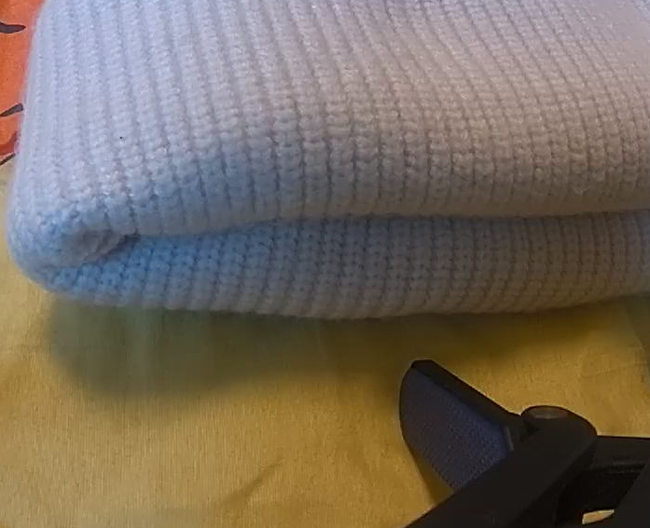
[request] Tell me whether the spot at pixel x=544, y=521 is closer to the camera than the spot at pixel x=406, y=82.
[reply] Yep.
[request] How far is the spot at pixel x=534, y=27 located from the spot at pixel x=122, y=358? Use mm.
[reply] About 121 mm.
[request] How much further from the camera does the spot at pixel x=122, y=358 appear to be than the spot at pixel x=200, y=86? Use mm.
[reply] About 24 mm.
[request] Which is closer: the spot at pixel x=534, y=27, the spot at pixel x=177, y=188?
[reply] The spot at pixel x=177, y=188.
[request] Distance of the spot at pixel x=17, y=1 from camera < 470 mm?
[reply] Yep.
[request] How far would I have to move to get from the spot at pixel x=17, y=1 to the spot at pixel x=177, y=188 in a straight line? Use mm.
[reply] About 155 mm.
